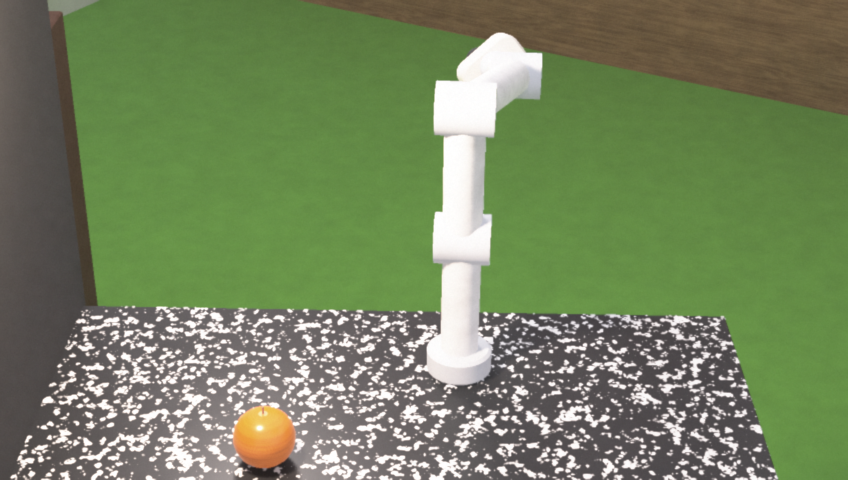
**Question:** how far away is the surface at <680, 310> from the surface at <550, 159>
Use feet. Leave out the unit.
**Answer:** 2.9

**Question:** What's the distance from my viewpoint to the surface at <550, 159> (feet)? Leave out the unit.
**Answer:** 13.9

**Question:** The surface at <771, 326> or the surface at <531, 57>: which one is nearer the camera?
**Answer:** surface at <531, 57>

**Question:** Estimate the distance that separates the surface at <670, 425> and the surface at <224, 347>. Use feet. Leave out the unit.
**Answer:** 2.0

**Question:** I need to know which is nearer the camera, the surface at <471, 183> or the surface at <680, 310>.
**Answer:** surface at <471, 183>

